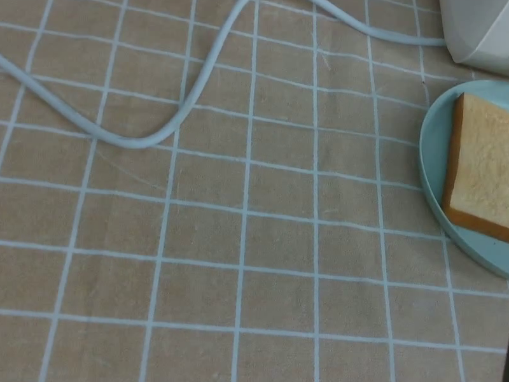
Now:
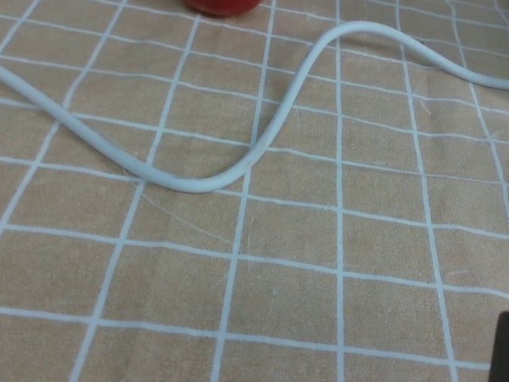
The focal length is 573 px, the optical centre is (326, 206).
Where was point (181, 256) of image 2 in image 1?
[128, 201]
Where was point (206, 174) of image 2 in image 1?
[144, 132]
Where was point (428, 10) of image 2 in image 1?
out of view
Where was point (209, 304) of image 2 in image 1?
[150, 236]
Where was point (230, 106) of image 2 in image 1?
[162, 64]
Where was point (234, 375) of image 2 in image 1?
[167, 286]
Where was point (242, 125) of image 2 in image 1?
[172, 83]
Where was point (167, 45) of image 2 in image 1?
[106, 1]
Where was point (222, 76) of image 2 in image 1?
[156, 34]
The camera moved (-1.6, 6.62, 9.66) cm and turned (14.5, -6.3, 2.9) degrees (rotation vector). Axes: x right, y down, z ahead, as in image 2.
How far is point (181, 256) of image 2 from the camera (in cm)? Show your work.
Same point in image 1: (128, 201)
Lens distortion: small
Corrected for the turn = (128, 201) rotated by (-14.5, 6.3, -2.9) degrees = (195, 355)
Disparity in y = 355 - 256 = 99 px
Pixels from centre = 355 - 206 = 149 px
Depth = (focal length * move down - pixels from centre * move ahead) / disparity = (573 * 6.62 - 149 * 9.66) / 99 = (3793.26 - 1439.34) / 99 = 2353.92 / 99 = 23.8 cm
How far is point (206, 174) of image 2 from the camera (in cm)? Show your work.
Same point in image 1: (144, 132)
Lens distortion: small
Corrected for the turn = (144, 132) rotated by (-14.5, 6.3, -2.9) degrees = (212, 285)
Disparity in y = 285 - 174 = 111 px
Pixels from centre = 285 - 206 = 79 px
Depth = (focal length * move down - pixels from centre * move ahead) / disparity = (573 * 6.62 - 79 * 9.66) / 111 = (3793.26 - 763.14) / 111 = 3030.12 / 111 = 27.3 cm
